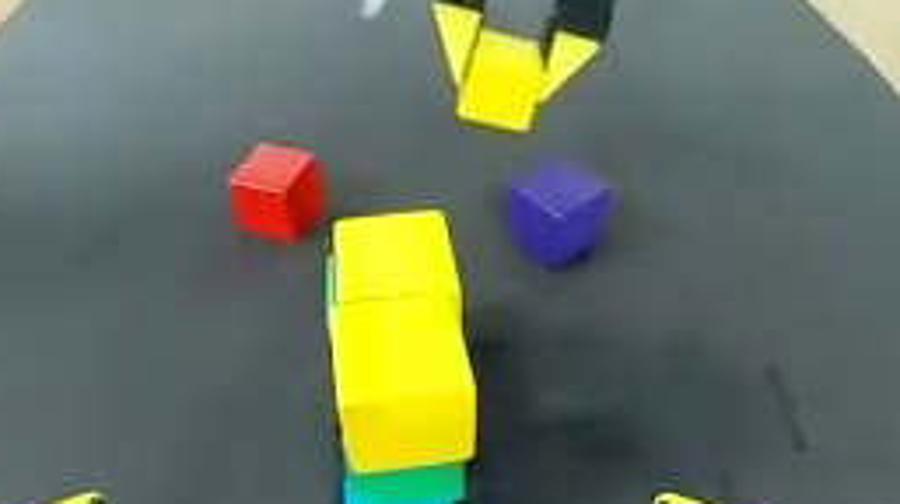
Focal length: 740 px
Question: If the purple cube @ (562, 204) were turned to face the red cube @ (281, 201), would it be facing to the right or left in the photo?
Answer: left

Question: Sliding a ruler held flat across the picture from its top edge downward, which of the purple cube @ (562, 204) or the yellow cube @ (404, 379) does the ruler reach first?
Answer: the purple cube

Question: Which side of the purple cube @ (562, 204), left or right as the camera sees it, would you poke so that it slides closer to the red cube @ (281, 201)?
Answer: right

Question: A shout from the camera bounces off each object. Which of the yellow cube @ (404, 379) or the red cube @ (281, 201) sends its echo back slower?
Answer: the red cube

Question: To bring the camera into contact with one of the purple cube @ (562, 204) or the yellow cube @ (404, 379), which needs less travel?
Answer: the yellow cube

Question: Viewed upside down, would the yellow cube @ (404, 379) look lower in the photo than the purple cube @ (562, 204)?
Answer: no

